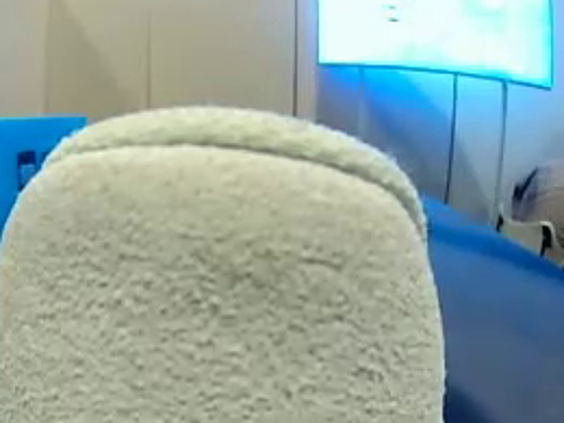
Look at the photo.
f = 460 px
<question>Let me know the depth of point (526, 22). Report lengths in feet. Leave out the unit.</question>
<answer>5.2</answer>
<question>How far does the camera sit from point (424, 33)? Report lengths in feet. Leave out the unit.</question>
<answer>6.0</answer>
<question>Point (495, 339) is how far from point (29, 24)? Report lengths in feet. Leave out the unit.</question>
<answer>9.6</answer>
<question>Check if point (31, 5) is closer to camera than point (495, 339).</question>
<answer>No.</answer>
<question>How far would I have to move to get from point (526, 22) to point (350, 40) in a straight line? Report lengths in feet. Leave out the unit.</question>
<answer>2.6</answer>
